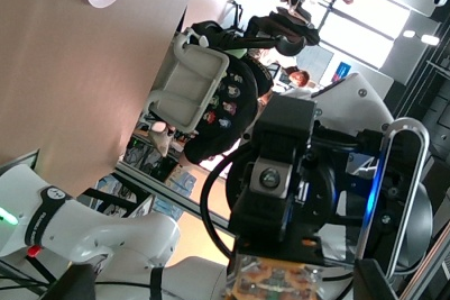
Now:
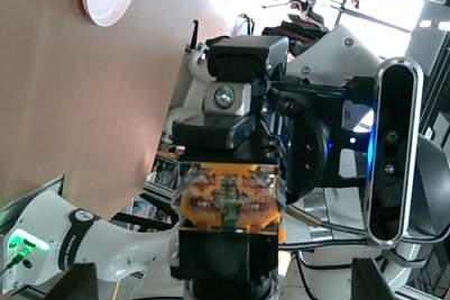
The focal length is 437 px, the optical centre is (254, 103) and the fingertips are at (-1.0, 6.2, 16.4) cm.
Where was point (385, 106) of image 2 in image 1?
[391, 165]
